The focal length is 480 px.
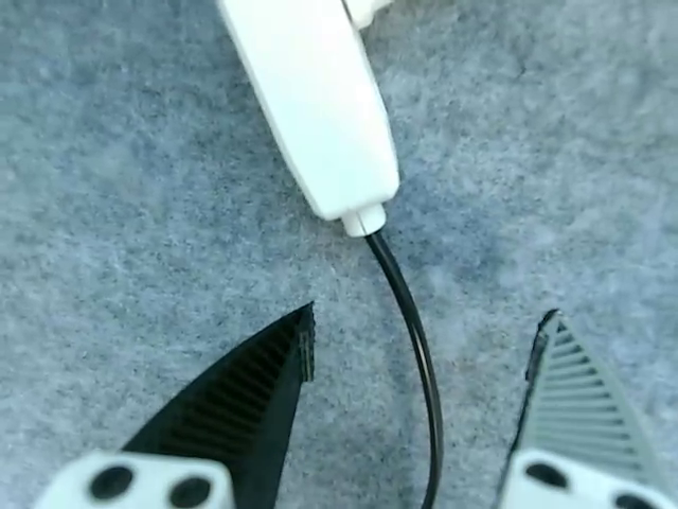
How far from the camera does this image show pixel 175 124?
0.411 feet

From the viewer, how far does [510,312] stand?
5.28 inches

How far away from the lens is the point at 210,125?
0.124m

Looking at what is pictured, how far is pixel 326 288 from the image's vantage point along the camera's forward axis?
5.46 inches

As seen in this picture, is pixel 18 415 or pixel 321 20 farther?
pixel 18 415

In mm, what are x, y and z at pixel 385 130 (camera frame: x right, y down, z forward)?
(9, -25, 95)

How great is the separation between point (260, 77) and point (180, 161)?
1.95 inches

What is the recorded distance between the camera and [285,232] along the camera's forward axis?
13.4cm

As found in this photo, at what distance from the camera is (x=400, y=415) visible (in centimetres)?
15.3

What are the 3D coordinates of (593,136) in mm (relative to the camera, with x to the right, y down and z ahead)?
(61, -29, 114)

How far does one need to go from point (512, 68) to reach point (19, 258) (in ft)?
0.487

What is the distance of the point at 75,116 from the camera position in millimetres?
127

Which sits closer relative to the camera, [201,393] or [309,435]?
[201,393]

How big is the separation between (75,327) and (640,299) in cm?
16.8

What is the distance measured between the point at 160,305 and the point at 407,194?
83 millimetres

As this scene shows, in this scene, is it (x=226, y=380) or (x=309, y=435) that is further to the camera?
(x=309, y=435)

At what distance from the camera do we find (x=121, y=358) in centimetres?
15.7

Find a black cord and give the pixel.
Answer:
(408, 308)
